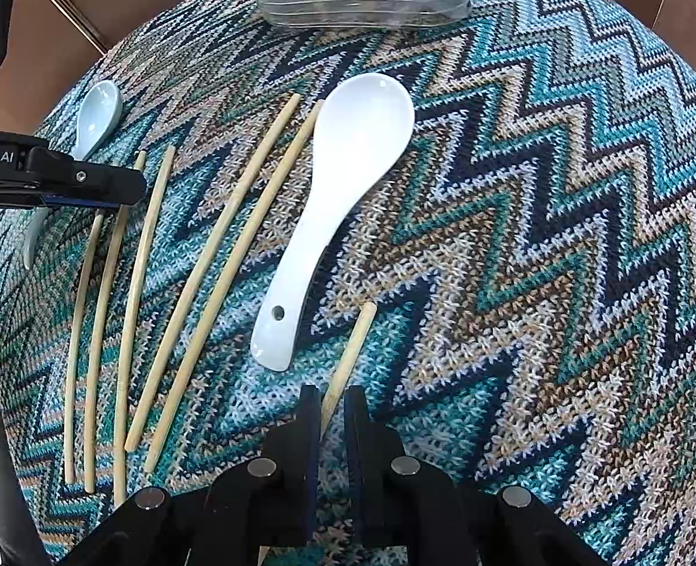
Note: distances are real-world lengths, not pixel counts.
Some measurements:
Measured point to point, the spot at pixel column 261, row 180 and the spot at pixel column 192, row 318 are 2.8 inches apart.
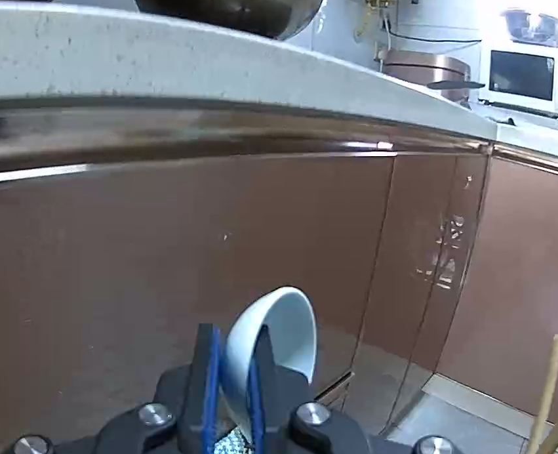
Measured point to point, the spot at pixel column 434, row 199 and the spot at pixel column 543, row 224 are 17.9 inches apart.
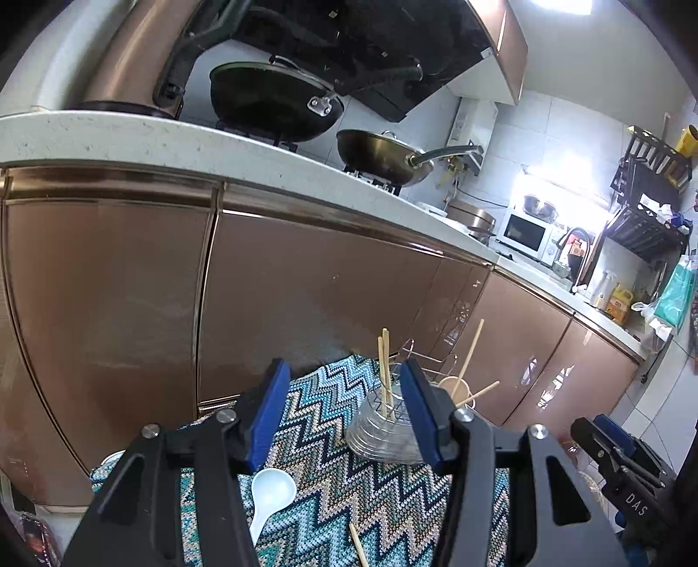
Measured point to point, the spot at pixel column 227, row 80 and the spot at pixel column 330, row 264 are 16.3 inches apart.
